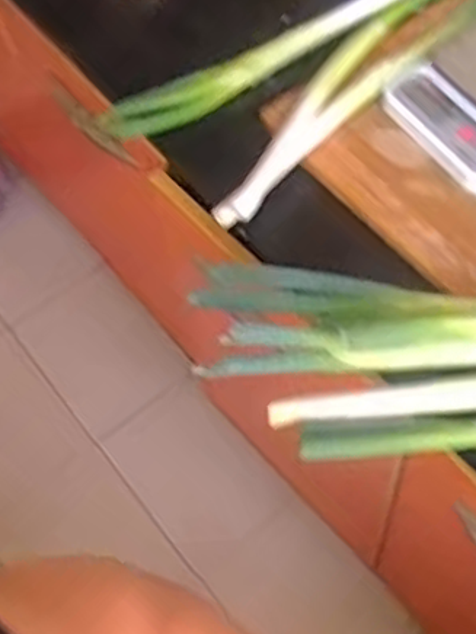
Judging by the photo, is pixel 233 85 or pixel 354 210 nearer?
pixel 354 210

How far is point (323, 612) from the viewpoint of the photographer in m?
1.32

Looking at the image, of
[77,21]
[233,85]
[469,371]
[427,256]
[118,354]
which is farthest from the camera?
[118,354]

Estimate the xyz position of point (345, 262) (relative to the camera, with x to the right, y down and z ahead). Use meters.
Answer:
(0.103, -0.052, 0.802)

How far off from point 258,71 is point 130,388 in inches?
34.02

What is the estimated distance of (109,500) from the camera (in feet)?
5.16

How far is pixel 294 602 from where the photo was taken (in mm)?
1354

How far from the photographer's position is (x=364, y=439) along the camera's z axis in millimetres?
651

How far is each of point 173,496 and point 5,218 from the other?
649 millimetres

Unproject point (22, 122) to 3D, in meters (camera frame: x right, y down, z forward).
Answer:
(-0.465, -0.424, 1.898)

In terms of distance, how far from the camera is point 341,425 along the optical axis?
25.87 inches

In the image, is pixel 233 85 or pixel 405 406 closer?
pixel 405 406

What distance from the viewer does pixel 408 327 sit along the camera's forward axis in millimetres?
667

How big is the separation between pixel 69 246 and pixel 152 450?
431 mm

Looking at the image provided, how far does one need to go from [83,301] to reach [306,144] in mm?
951

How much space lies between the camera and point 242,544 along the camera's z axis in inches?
56.43

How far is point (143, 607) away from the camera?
311mm

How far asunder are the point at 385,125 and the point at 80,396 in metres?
0.99

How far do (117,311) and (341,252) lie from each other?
88.2cm

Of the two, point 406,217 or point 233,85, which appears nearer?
point 406,217

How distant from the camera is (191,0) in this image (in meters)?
1.11

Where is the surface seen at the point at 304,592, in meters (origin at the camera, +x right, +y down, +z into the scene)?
(0.107, 0.434, 1.352)

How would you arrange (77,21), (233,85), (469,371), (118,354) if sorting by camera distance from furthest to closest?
(118,354) → (77,21) → (233,85) → (469,371)
